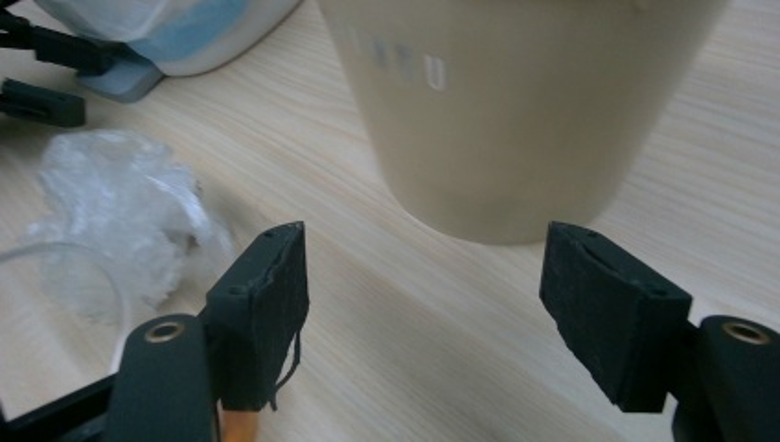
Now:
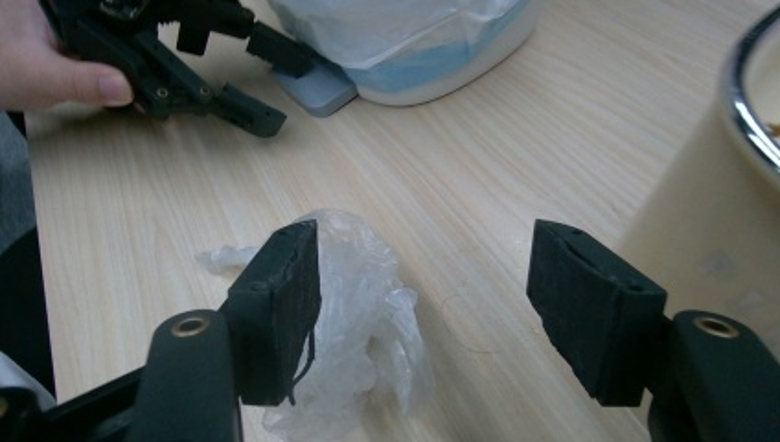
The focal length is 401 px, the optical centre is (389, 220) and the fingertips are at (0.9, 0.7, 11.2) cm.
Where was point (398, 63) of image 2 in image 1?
[172, 25]
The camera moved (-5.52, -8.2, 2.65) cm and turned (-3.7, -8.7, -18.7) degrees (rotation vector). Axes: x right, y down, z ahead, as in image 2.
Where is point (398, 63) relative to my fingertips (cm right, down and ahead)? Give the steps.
In image 1: (172, 25)
Lens distortion: small
Without the rotation = (172, 25) rotated by (3.7, 8.7, 18.7) degrees = (312, -45)
Parallax in y = -45 - 63 = -108 px
Pixels from centre = -45 - 220 = -265 px
Depth = (focal length × move down - pixels from centre × move ahead) / parallax = (401 × (-8.2) - (-265) × 2.65) / (-108) = (-3288.2 - (-702.25)) / (-108) = -2585.95 / (-108) = 23.9 cm
Right of the camera = (x - centre x) × depth / focal length = (398 - 389) × 23.9 / 401 = 0.5 cm
Down from the camera = (y - centre y) × depth / focal length = (63 - 220) × 23.9 / 401 = -9.4 cm
Offset = (right, down, depth) - fingertips = (0.5, -9.4, 23.9) - (0.9, 0.7, 11.2) = (-0.4, -10.1, 12.7) cm
Is that point where the fingertips would close? no
